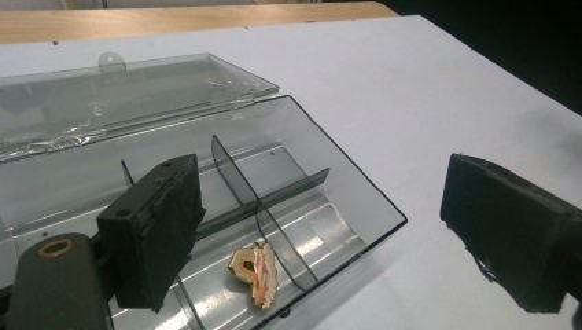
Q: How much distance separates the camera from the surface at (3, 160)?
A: 13.8 cm.
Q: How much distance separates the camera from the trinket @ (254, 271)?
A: 16.8 cm.
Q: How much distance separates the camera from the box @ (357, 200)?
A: 20.0 cm.
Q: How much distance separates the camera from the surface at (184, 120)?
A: 18.6 cm.
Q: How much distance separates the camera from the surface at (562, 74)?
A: 52.3 cm.
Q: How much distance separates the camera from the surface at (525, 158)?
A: 33.9 cm.
